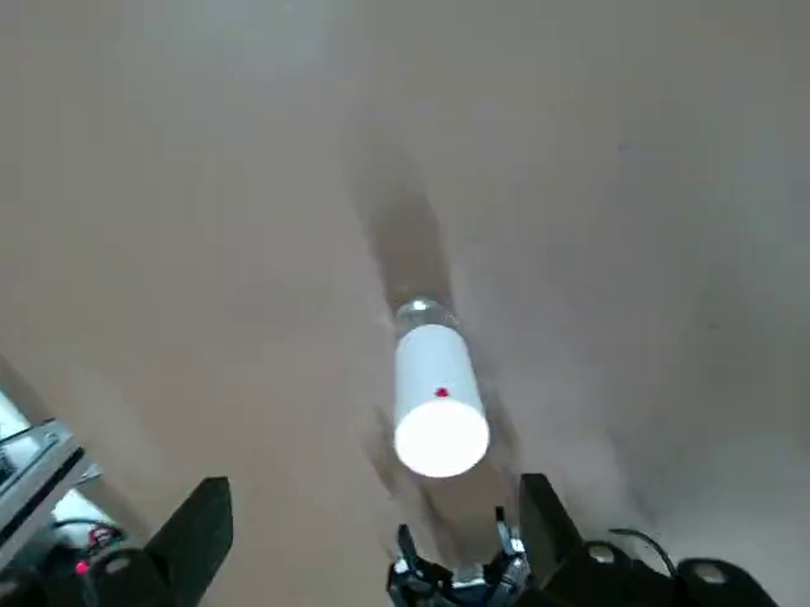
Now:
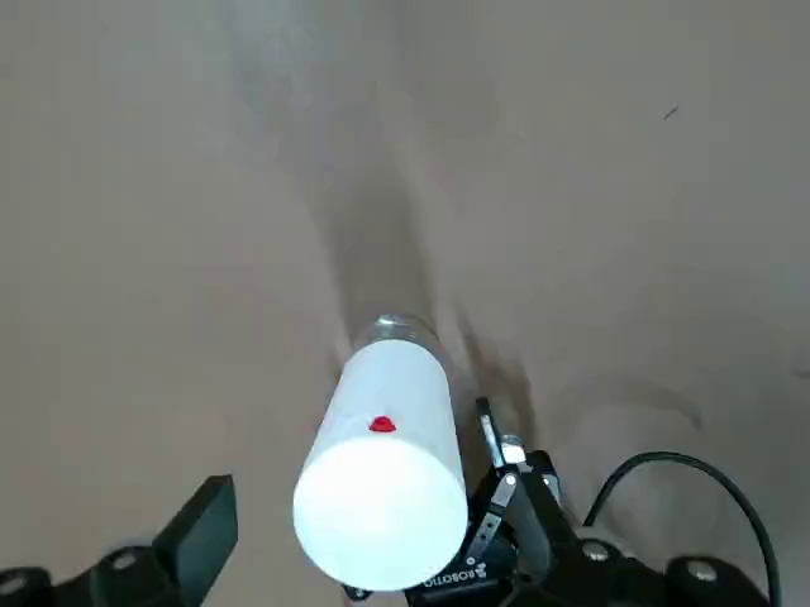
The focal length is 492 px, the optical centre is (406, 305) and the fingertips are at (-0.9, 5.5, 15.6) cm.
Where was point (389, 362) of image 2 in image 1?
[433, 343]
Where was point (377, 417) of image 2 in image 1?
[438, 388]
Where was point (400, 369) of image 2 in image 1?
[441, 348]
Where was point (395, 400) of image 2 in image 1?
[444, 373]
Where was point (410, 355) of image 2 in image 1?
[445, 337]
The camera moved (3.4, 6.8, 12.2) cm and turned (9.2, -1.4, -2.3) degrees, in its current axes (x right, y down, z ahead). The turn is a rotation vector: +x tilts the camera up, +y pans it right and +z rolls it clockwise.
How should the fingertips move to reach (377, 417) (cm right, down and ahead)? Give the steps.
In image 1: (438, 388)
Lens distortion: small
Without the rotation = (438, 388) rotated by (-9.2, 1.4, 2.3) degrees = (447, 474)
Parallax in x = 447 − 377 = 70 px
Pixels from centre = 447 − 406 = 41 px
Depth = (focal length × move right − pixels from centre × move ahead) / parallax = (492 × 3.4 − 41 × 12.2) / 70 = (1672.8 − 500.2) / 70 = 1172.6 / 70 = 16.8 cm
Right of the camera = (x − centre x) × depth / focal length = (377 − 406) × 16.8 / 492 = -1.0 cm
Down from the camera = (y − centre y) × depth / focal length = (417 − 305) × 16.8 / 492 = 3.8 cm
Offset = (right, down, depth) − fingertips = (-1.0, 3.8, 16.8) − (-0.9, 5.5, 15.6) = (-0.1, -1.7, 1.2) cm
Would closing now pinch that exact spot? maybe
